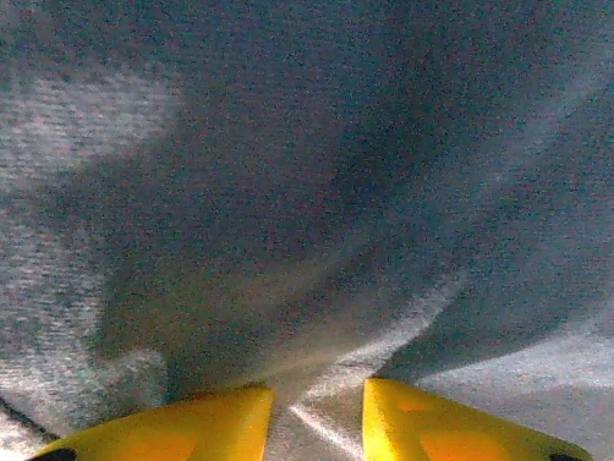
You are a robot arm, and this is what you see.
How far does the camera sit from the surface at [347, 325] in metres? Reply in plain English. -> Roughly 0.092 m from the viewpoint.
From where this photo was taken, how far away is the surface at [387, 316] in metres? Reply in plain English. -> It's 0.093 m away.
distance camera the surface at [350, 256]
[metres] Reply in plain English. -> Estimated at 0.085 m.
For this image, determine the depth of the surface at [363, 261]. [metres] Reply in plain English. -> Roughly 0.087 m from the viewpoint.
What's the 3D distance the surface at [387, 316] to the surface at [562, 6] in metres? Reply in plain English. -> Best guess: 0.059 m.
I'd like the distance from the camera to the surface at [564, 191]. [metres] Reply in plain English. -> 0.084 m, roughly.
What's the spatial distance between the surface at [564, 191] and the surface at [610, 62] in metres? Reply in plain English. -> The distance is about 0.022 m.
